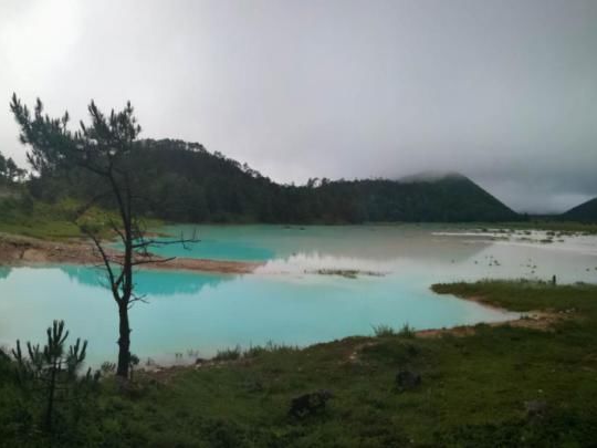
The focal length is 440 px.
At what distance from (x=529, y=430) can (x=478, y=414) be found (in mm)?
1228

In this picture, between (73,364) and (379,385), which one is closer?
(73,364)

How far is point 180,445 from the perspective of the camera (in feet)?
21.7

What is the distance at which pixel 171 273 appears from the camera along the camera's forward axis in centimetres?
3599

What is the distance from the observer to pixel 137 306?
79.0 ft

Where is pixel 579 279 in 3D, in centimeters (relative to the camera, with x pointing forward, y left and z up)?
(3586, -2211, -436)

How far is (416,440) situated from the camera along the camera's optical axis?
7504 millimetres

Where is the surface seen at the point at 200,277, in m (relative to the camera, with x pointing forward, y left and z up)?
(34.94, 7.77, -4.21)

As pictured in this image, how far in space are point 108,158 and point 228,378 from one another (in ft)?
21.6

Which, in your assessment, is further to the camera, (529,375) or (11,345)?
(11,345)

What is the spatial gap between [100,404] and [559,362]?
12175 mm

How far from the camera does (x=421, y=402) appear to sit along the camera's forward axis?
9602 millimetres

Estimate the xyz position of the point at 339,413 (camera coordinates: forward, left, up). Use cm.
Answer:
(902, -83, -382)

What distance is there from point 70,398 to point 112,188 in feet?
20.8

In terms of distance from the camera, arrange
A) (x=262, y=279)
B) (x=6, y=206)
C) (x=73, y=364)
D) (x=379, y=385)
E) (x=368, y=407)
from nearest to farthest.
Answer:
(x=73, y=364), (x=368, y=407), (x=379, y=385), (x=262, y=279), (x=6, y=206)

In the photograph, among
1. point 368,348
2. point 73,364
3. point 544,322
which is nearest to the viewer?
point 73,364

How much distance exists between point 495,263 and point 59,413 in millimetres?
46218

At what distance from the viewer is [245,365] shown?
13626 millimetres

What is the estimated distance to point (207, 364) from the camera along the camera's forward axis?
14339 mm

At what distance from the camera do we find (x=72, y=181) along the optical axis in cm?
1195

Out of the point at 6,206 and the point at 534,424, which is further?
the point at 6,206

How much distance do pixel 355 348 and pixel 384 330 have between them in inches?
164

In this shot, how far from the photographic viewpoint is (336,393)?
10582mm
